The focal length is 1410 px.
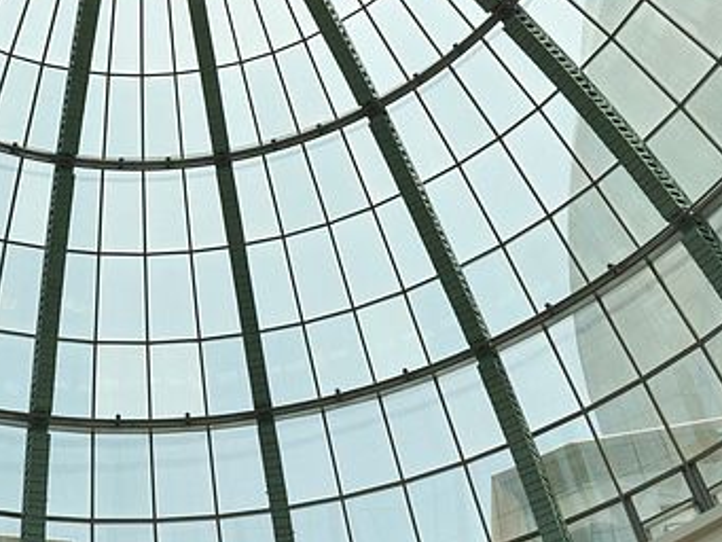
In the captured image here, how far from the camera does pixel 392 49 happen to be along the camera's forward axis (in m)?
27.5

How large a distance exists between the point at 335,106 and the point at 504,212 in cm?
387

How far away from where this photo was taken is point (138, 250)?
28421mm

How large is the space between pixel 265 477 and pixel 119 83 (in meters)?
8.34

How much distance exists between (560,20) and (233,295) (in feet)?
27.1

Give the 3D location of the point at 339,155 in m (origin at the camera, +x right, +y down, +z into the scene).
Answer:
(-0.45, -2.28, 28.14)

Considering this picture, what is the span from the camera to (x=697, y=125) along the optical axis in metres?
26.5

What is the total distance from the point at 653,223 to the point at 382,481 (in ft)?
23.3

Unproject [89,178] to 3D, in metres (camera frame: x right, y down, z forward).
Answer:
(-5.42, -1.85, 27.80)

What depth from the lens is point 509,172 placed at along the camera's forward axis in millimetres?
27807

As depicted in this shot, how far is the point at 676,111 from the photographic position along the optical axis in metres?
26.7

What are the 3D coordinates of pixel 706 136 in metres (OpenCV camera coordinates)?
(6.09, -2.40, 26.41)

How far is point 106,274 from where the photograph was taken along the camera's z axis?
28244 mm

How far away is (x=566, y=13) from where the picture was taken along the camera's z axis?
26.7 metres

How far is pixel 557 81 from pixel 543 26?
1.28 m

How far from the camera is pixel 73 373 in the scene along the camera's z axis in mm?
28050

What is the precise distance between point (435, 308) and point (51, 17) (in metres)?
9.42

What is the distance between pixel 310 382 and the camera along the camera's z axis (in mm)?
28606
